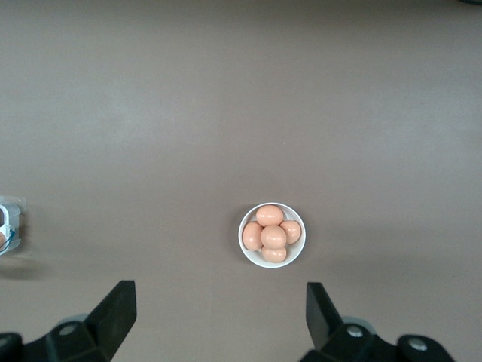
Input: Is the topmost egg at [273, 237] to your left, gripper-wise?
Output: no
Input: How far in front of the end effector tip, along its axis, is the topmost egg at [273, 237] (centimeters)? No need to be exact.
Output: approximately 32 cm
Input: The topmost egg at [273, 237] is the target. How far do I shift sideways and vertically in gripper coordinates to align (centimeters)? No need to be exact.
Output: 7 cm to the right and 7 cm down
